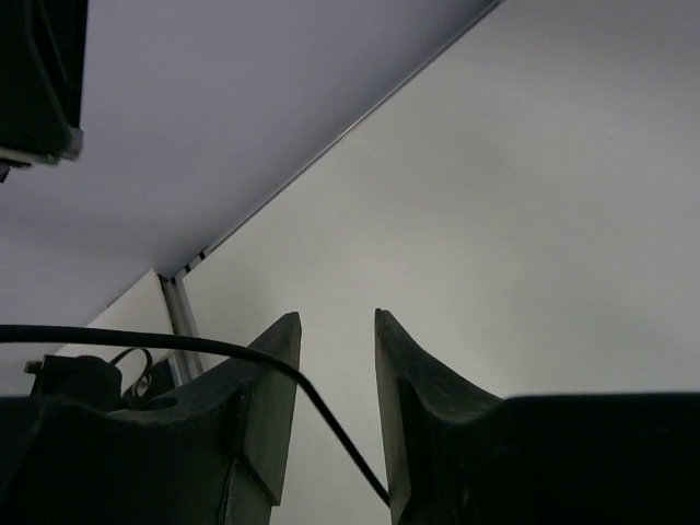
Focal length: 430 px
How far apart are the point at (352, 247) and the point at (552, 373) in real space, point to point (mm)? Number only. 241
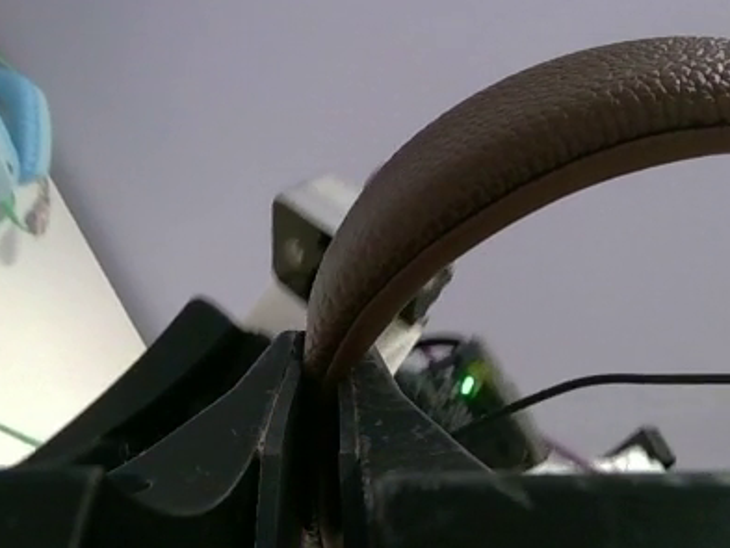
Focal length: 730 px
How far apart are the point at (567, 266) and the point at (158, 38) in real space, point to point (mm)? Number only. 522
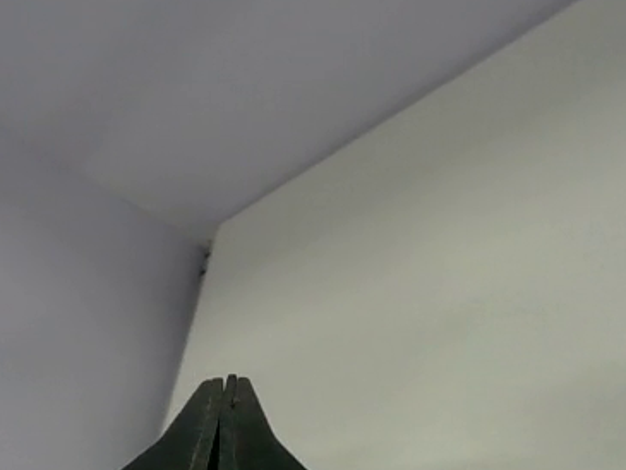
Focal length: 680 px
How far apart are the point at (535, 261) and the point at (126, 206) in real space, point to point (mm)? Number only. 648
